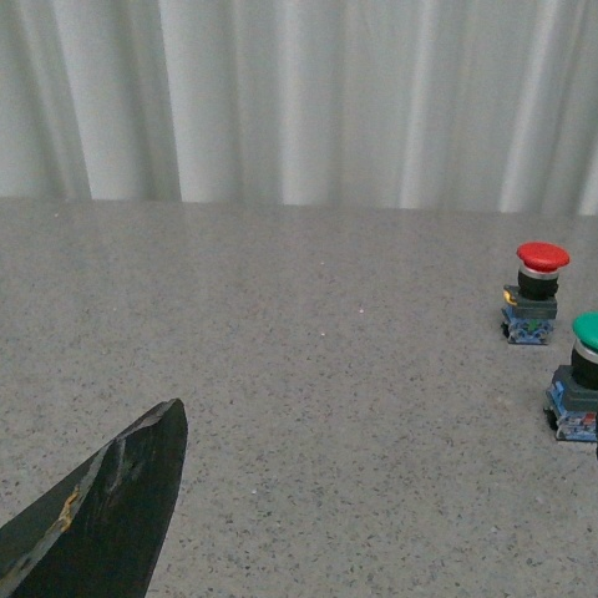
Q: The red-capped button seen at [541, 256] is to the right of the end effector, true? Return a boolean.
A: True
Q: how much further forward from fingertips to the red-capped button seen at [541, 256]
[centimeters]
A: 26.2 cm.
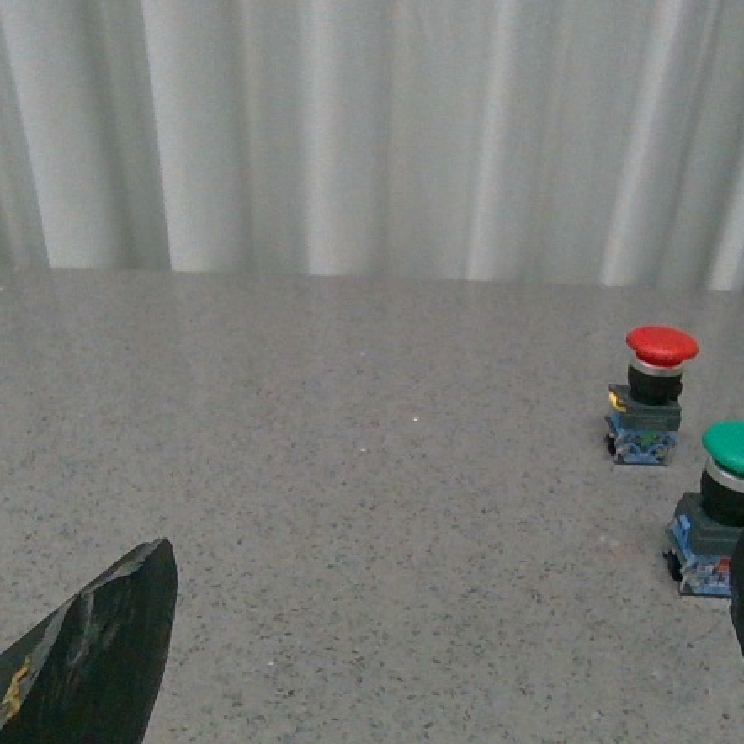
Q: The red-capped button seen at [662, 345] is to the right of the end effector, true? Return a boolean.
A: True
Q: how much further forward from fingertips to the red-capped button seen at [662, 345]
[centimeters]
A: 25.9 cm.
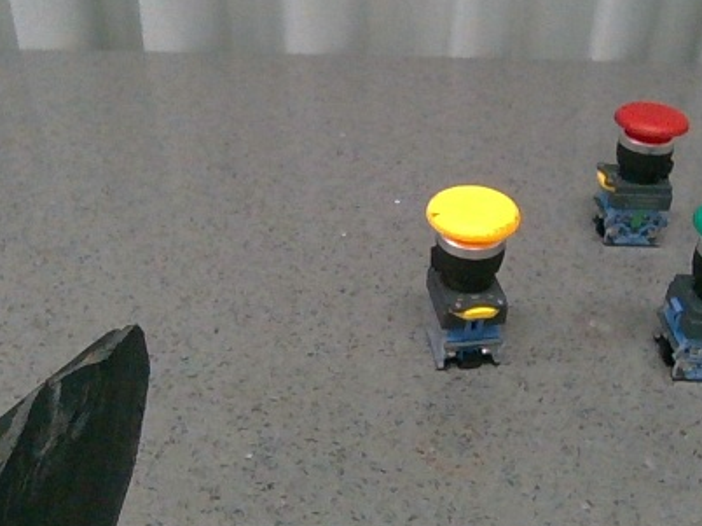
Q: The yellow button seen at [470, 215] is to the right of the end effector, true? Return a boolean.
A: True
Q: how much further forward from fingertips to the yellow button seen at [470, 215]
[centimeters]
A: 16.7 cm.
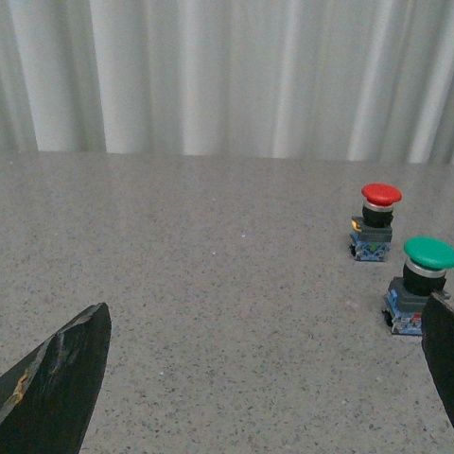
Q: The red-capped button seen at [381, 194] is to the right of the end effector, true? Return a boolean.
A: True
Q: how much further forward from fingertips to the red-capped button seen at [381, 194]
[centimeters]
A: 26.1 cm.
